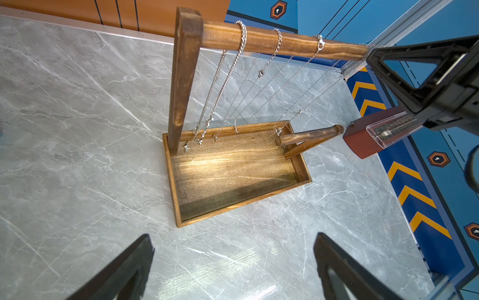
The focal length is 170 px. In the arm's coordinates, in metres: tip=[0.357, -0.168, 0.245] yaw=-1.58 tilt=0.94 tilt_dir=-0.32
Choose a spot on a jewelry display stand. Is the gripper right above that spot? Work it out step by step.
Jewelry display stand: at (233, 171)
Where the gripper would land: (183, 231)
Offset right in the image ≈ 0.092 m
Offset up in the image ≈ 0.107 m
Image right, in the arm's axes = (cos(yaw), sin(yaw)) = (cos(-1.58), sin(-1.58)) = (-0.009, -1.000)
Image up, in the arm's axes = (-sin(yaw), cos(yaw)) = (1.000, -0.009)
Move = offset right × image right + offset up × image up = 0.092 × (-0.009, -1.000) + 0.107 × (1.000, -0.009) = (0.106, -0.093) m
New position = tip + move = (0.357, -0.168) + (0.106, -0.093) = (0.463, -0.261) m
Length of the move = √(0.106² + (-0.093)²) = 0.141 m
Lined up (within 0.02 m)? 0.141 ≥ 0.02, so no
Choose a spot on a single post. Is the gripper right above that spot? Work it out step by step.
Single post: at (182, 85)
Where the gripper would land: (183, 231)
Offset right in the image ≈ -0.038 m
Offset up in the image ≈ 0.123 m
Image right, in the arm's axes = (cos(yaw), sin(yaw)) = (cos(-1.58), sin(-1.58)) = (-0.009, -1.000)
Image up, in the arm's axes = (-sin(yaw), cos(yaw)) = (1.000, -0.009)
Move = offset right × image right + offset up × image up = -0.038 × (-0.009, -1.000) + 0.123 × (1.000, -0.009) = (0.123, 0.037) m
New position = tip + move = (0.357, -0.168) + (0.123, 0.037) = (0.480, -0.131) m
Length of the move = √(0.123² + 0.037²) = 0.128 m
Lined up (within 0.02 m)? 0.128 ≥ 0.02, so no
